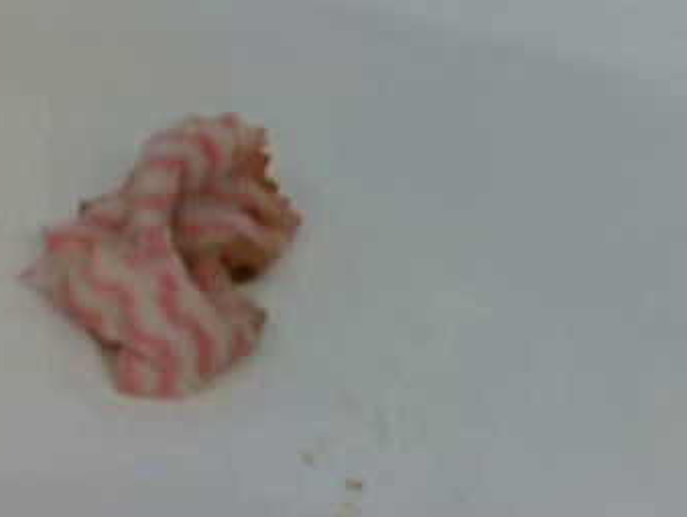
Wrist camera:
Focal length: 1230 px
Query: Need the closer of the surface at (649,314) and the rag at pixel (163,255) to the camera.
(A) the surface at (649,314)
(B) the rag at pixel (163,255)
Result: (B) the rag at pixel (163,255)
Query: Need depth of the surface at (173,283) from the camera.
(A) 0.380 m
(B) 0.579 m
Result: (A) 0.380 m
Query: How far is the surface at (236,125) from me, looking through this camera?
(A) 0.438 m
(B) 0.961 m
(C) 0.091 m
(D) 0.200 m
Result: (A) 0.438 m
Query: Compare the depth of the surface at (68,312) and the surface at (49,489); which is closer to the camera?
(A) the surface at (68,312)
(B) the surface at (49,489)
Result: (B) the surface at (49,489)
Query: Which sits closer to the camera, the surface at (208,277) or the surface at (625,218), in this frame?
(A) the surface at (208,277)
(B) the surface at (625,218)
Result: (A) the surface at (208,277)
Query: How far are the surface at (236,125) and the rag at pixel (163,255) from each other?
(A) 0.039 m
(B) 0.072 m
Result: (B) 0.072 m
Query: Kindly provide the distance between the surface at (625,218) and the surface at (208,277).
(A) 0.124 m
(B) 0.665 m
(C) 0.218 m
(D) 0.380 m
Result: (C) 0.218 m
